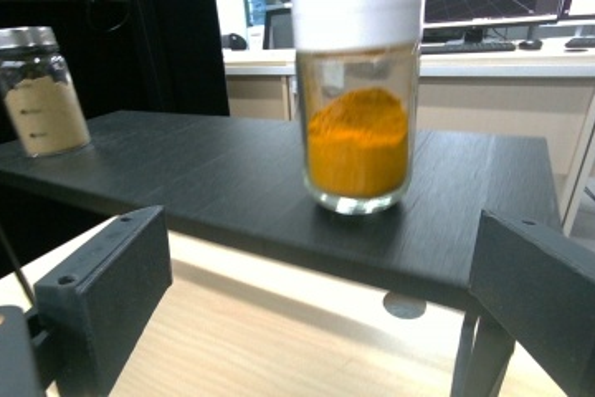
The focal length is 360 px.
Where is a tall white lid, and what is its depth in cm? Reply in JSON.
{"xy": [336, 23], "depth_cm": 16.9}
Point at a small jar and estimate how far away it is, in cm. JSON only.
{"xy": [32, 76], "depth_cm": 37.1}
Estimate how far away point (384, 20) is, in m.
0.166
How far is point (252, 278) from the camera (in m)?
0.479
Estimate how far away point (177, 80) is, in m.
1.606
